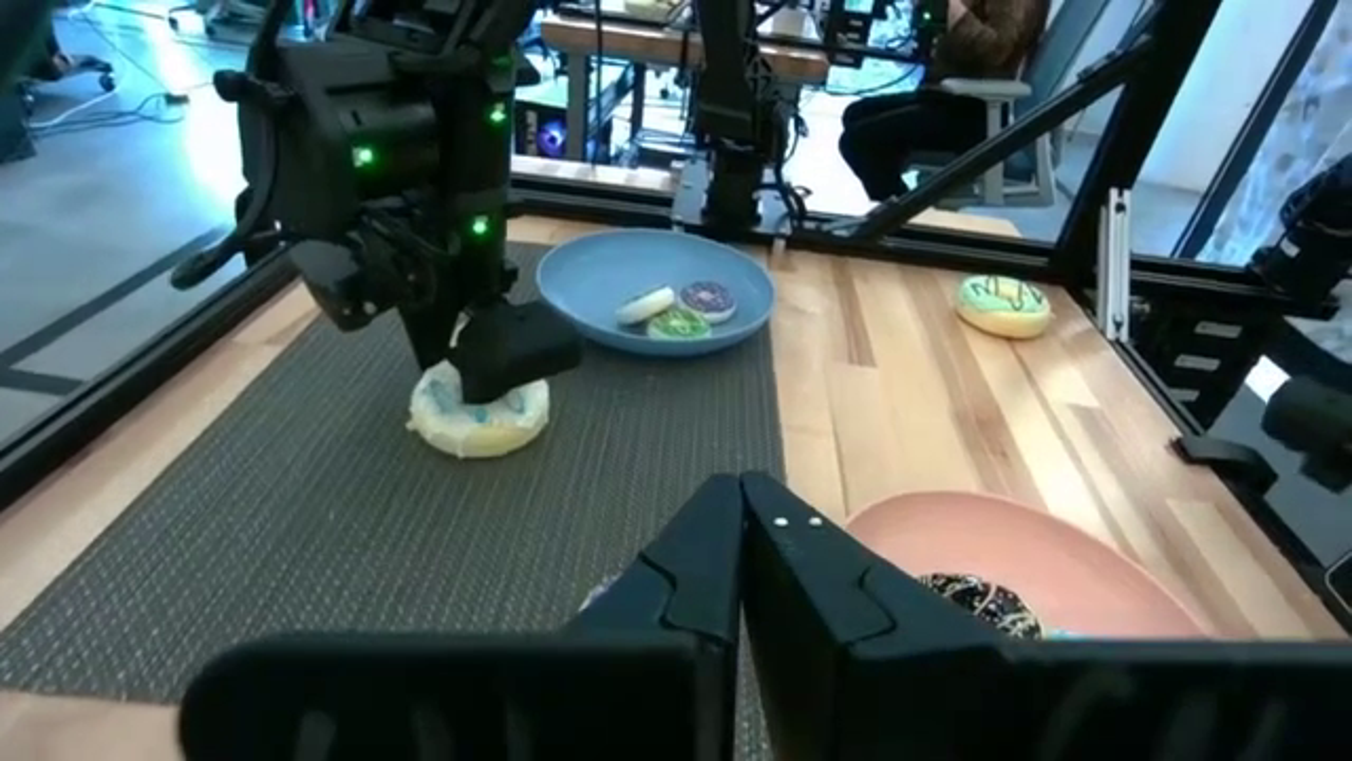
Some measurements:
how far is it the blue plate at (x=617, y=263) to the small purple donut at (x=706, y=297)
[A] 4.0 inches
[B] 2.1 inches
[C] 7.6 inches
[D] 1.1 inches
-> [A]
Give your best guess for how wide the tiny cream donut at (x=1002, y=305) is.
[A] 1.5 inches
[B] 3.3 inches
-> [B]
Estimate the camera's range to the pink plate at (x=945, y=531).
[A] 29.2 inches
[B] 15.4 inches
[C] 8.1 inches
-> [B]
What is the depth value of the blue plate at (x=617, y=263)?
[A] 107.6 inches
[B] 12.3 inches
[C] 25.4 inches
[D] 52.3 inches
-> [C]
